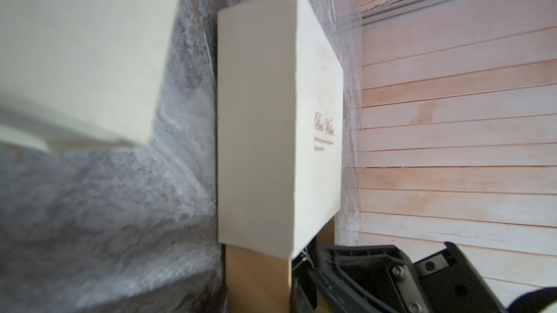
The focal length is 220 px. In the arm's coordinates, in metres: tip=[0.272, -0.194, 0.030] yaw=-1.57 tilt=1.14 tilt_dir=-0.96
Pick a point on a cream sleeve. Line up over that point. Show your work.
Cream sleeve: pixel (257, 118)
Where the gripper would land: (227, 284)
Offset right in the image ≈ -0.013 m, after correcting for the viewing angle (in raw pixels, the point is right of the landing spot)
Offset up in the image ≈ 0.067 m
Image right, in the arm's axes = (cos(yaw), sin(yaw)) = (cos(-1.57), sin(-1.57)) = (0.001, -1.000)
Image up, in the arm's axes = (-sin(yaw), cos(yaw)) = (1.000, 0.001)
Move = offset right × image right + offset up × image up = -0.013 × (0.001, -1.000) + 0.067 × (1.000, 0.001) = (0.067, 0.013) m
Goal = tip + move = (0.272, -0.194) + (0.067, 0.013) = (0.339, -0.181) m
Length of the move = √(0.067² + 0.013²) = 0.068 m
Lined up before moving (within 0.02 m)? 0.068 ≥ 0.02, so no
